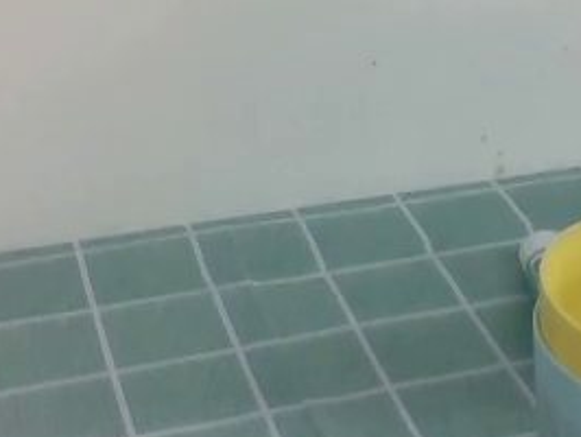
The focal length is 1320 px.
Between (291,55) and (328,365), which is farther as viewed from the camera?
(291,55)

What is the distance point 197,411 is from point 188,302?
2.93 inches

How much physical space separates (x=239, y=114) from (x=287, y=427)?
162 millimetres

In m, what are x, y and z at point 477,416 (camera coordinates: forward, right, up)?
(0.498, 0.071, -0.075)

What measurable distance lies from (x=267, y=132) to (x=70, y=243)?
10.2 centimetres

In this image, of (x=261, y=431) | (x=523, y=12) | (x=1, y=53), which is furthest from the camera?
(x=523, y=12)

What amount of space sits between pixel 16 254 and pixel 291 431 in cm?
17.4

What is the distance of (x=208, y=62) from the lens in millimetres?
579

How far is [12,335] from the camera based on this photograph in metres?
0.548

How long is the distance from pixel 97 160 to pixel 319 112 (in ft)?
0.335

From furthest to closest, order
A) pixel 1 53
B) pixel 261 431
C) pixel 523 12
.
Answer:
pixel 523 12
pixel 1 53
pixel 261 431

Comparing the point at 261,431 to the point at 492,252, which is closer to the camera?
the point at 261,431

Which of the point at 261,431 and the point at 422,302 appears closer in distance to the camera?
the point at 261,431

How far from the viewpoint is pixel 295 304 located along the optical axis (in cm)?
56.5

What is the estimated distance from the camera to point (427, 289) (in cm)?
57.5

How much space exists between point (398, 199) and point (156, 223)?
11.7 centimetres

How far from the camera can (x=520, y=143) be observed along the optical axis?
25.53 inches

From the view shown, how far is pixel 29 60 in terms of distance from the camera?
55.7 cm

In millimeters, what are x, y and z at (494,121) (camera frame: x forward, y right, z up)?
(636, 98, 47)

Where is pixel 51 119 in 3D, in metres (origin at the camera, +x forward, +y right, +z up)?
(0.574, -0.101, 0.042)

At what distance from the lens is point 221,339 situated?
544 millimetres

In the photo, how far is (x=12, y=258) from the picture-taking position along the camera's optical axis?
0.598 metres

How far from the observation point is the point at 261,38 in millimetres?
579
